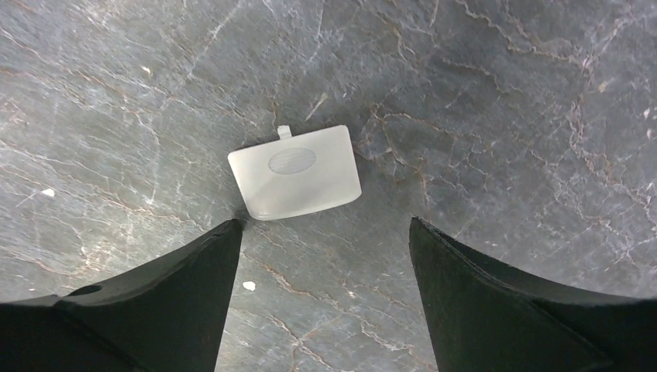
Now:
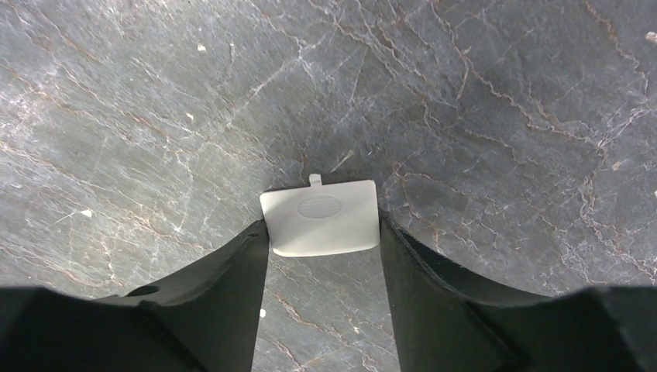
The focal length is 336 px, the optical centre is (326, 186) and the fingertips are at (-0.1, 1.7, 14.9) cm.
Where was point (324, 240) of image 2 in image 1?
[303, 197]
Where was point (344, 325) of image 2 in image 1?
[338, 291]
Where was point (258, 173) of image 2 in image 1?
[228, 129]
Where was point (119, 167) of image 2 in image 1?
[76, 135]
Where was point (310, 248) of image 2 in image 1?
[289, 208]
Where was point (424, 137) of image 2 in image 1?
[400, 71]
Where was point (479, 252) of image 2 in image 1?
[469, 196]
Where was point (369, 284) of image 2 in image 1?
[360, 242]
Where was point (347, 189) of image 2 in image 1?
[319, 138]
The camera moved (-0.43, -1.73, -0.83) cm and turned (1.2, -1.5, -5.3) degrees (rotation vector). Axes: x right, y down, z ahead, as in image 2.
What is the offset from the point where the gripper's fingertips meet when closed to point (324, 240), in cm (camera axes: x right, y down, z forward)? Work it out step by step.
Match in image 1: (303, 197)
Lens distortion: small
Corrected for the turn = (303, 197) rotated by (-1.2, 1.5, 5.3) degrees = (311, 202)
Parallax in y = 202 - 240 = -38 px
Pixels from centre = 202 - 186 = 16 px
Depth = (focal length * move down - pixels from centre * move ahead) / parallax = (336 * (-1.73) - 16 * (-0.83)) / (-38) = (-581.28 - (-13.28)) / (-38) = -568 / (-38) = 14.9 cm
Right of the camera = (x - centre x) * depth / focal length = (324 - 326) * 14.9 / 336 = -0.1 cm
Down from the camera = (y - centre y) * depth / focal length = (240 - 186) * 14.9 / 336 = 2.4 cm
From the fingertips = (right, down, depth) - fingertips = (-0.1, 2.4, 14.9) - (-0.1, 1.7, 14.9) = (0.0, 0.7, 0.0) cm
Is that point where the fingertips would close? yes
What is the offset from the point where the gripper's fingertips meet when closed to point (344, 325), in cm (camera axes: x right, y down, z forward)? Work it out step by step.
Match in image 1: (338, 291)
Lens distortion: small
Corrected for the turn = (338, 291) rotated by (-1.2, 1.5, 5.3) degrees = (337, 300)
Parallax in y = 300 - 325 = -25 px
Pixels from centre = 300 - 186 = 114 px
Depth = (focal length * move down - pixels from centre * move ahead) / parallax = (336 * (-1.73) - 114 * (-0.83)) / (-25) = (-581.28 - (-94.62)) / (-25) = -486.66 / (-25) = 19.5 cm
Right of the camera = (x - centre x) * depth / focal length = (344 - 326) * 19.5 / 336 = 1.0 cm
Down from the camera = (y - centre y) * depth / focal length = (325 - 186) * 19.5 / 336 = 8.1 cm
From the fingertips = (right, down, depth) - fingertips = (1.0, 8.1, 19.5) - (-0.1, 1.7, 14.9) = (1.1, 6.4, 4.6) cm
Is that point where the fingertips would close? no
